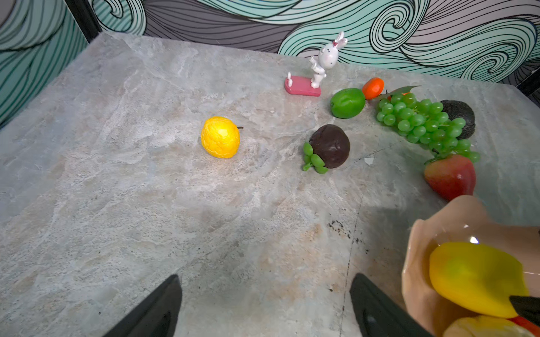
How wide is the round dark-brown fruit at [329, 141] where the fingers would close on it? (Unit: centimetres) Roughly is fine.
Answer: Maybe 5 centimetres.
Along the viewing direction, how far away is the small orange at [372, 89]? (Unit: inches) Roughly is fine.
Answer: About 15 inches.
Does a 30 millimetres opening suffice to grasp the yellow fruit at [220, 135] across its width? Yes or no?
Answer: no
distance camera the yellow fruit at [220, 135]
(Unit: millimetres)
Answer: 251 millimetres or so.
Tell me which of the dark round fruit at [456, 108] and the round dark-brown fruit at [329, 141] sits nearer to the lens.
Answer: Looks like the round dark-brown fruit.
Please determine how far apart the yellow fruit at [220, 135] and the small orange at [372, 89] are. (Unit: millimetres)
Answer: About 337 millimetres.
